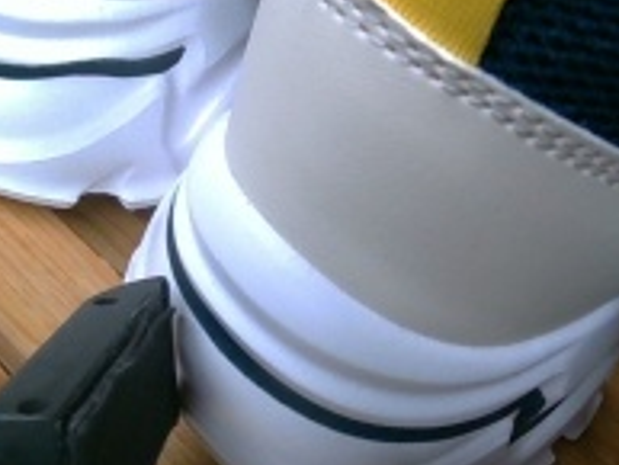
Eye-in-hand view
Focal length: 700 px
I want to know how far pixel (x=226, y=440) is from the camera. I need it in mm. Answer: I'd estimate 102mm.
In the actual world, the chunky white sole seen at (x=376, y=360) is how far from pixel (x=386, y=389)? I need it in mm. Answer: Close to 5mm.
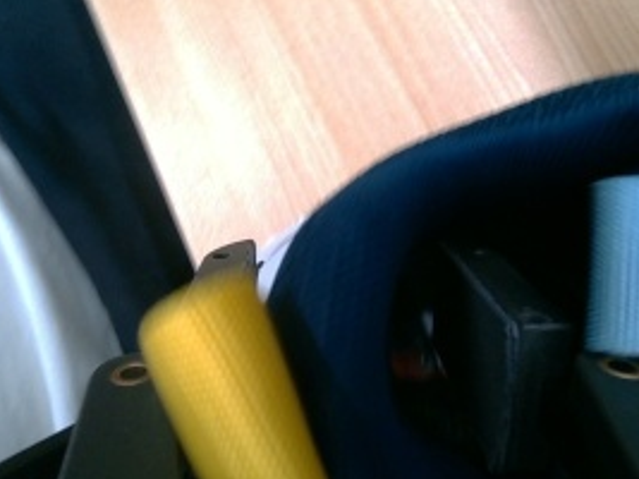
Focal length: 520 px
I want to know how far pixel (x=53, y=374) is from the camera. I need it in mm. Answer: I'd estimate 181mm.
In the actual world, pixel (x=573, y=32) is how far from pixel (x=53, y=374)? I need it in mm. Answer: Close to 206mm.
